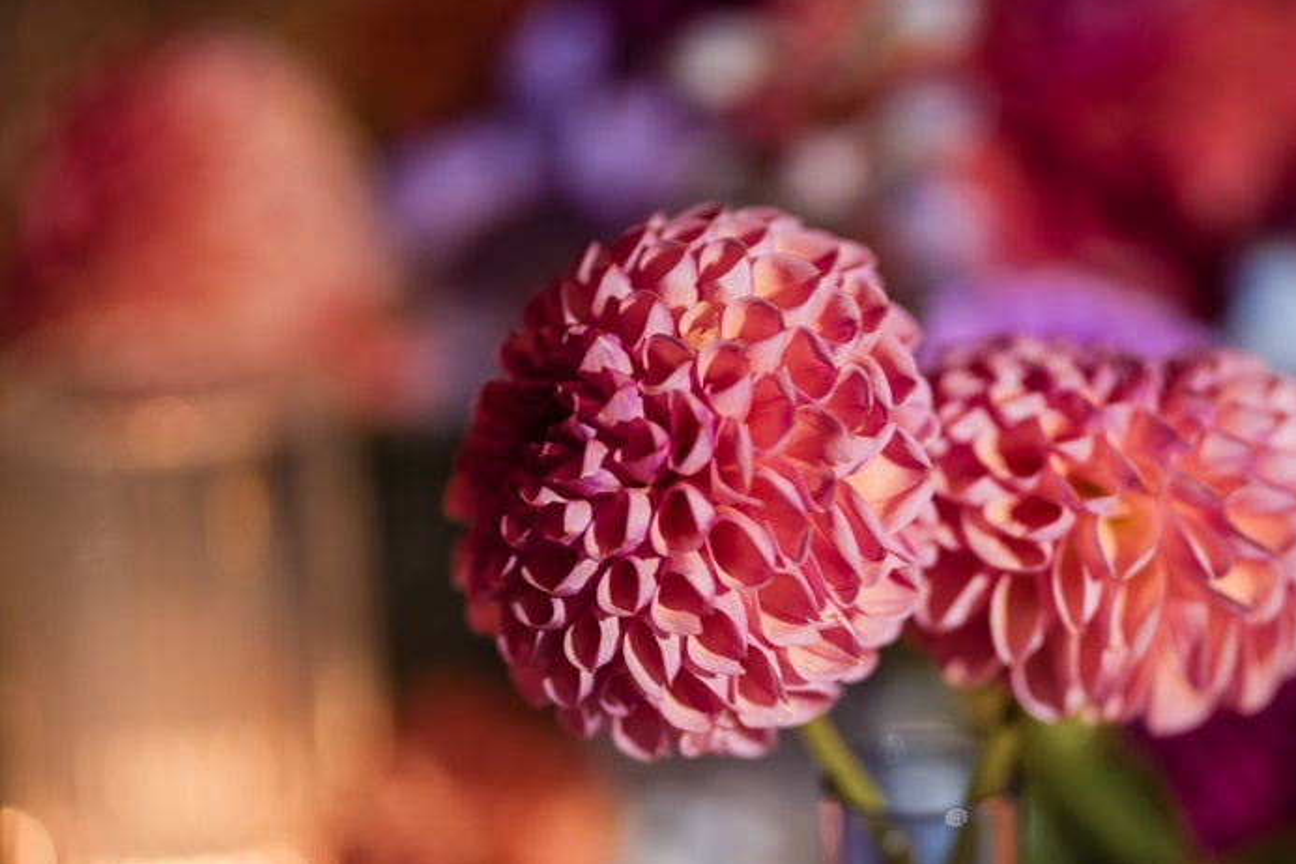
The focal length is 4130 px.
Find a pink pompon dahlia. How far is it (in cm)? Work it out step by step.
Position in the image: (698, 485)
Opposite edges: (621, 748), (778, 214)
Apparent span = sqrt((778 - 621)^2 + (748 - 214)^2) = 557 px
Real span: about 5.8 cm
Depth = focal length * real span / apparent span = 4130 * 5.8 / 557 = 43.0 cm
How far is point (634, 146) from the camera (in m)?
0.602
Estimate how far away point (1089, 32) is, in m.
0.585
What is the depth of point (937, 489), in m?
0.440
